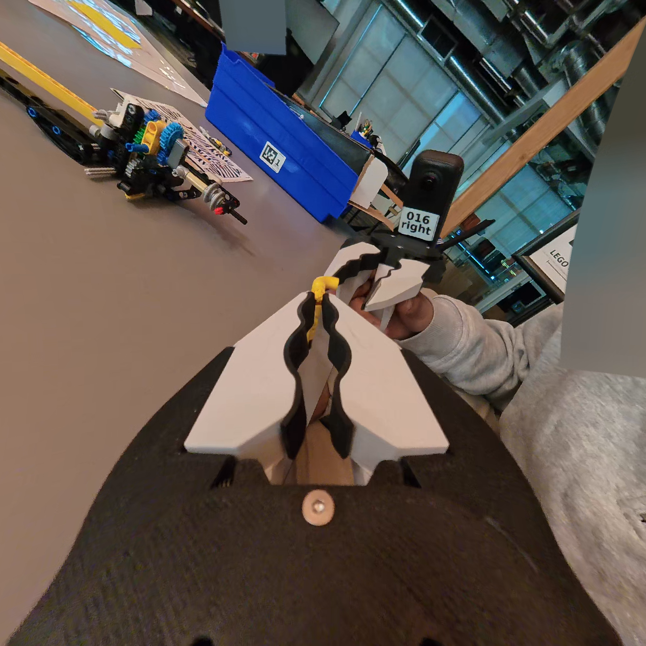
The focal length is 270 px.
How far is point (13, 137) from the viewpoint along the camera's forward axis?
0.176 meters

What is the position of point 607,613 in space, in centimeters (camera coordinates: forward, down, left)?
(16.0, 17.1, -16.7)

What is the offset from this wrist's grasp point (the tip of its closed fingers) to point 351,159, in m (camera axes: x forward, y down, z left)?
(0.330, -0.276, -0.050)

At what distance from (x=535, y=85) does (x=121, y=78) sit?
5.539 metres

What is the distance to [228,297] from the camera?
213 millimetres

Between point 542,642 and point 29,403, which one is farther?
point 29,403

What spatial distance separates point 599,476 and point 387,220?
603mm

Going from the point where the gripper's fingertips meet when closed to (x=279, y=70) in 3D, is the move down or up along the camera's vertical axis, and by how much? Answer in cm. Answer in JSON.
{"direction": "up", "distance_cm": 183.8}

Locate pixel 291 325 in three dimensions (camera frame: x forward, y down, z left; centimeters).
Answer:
(10.7, 0.1, 1.2)

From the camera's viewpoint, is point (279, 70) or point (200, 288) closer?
point (200, 288)

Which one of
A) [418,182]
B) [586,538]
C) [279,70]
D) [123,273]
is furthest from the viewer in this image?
[279,70]

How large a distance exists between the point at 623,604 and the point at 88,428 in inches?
11.69

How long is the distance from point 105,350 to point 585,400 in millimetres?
367

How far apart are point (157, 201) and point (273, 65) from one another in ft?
7.955

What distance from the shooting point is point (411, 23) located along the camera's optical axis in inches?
188.97

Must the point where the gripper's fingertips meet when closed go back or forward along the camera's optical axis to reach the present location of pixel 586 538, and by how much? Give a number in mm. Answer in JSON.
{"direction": "forward", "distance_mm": 35}

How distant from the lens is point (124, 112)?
0.196 meters

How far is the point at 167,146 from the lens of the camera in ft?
0.669

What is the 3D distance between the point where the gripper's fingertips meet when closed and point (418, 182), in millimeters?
185

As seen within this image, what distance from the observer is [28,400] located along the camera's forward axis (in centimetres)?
10.3

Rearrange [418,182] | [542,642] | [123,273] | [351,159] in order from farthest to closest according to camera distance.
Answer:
[351,159]
[418,182]
[123,273]
[542,642]

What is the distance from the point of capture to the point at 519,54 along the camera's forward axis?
368.4 cm

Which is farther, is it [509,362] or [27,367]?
[509,362]

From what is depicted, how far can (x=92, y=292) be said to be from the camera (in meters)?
0.145

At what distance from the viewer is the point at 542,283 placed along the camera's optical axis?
0.613 metres

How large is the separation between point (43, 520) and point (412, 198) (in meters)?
0.320

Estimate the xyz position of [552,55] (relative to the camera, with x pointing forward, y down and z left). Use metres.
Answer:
(3.123, -3.088, -2.642)
